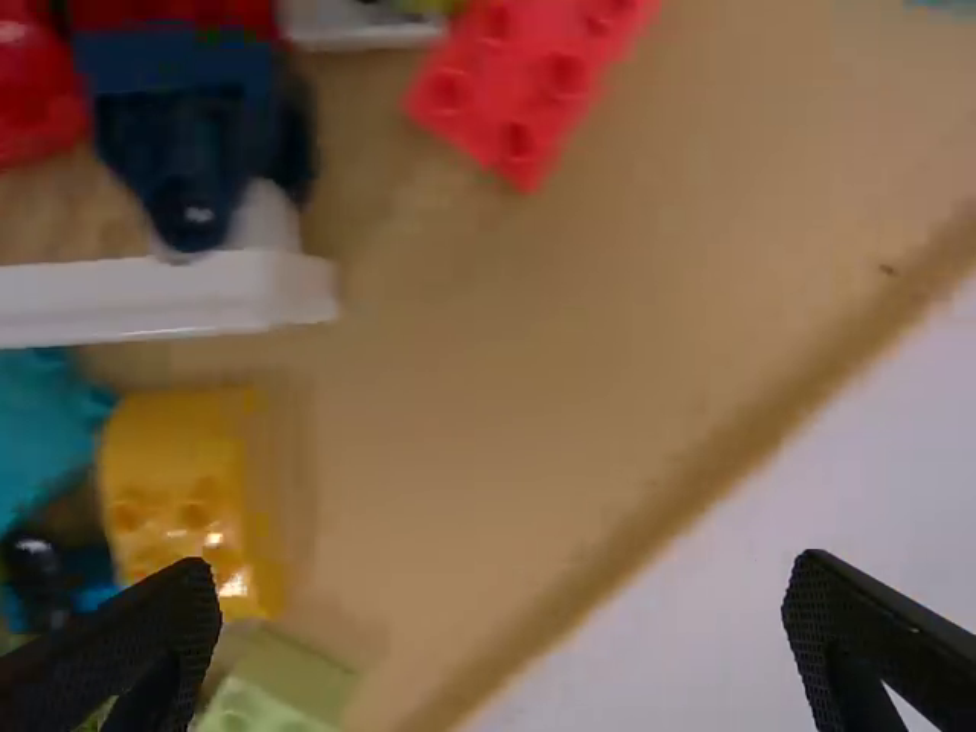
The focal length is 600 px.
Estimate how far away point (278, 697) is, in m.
0.155
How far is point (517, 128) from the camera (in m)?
0.125
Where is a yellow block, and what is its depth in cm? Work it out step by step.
Pixel: (174, 482)
Endpoints: (105, 520), (248, 499)
Apparent size = sqrt((248 - 105)**2 + (520 - 499)**2) = 145 px
Actual size ~ 3.5 cm
Depth = focal length * actual size / apparent size = 600 * 3.5 / 145 = 14.5 cm
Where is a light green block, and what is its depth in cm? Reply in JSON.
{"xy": [281, 687], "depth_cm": 15.8}
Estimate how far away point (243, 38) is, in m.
0.106
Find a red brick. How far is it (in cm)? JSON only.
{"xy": [520, 77], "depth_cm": 12.1}
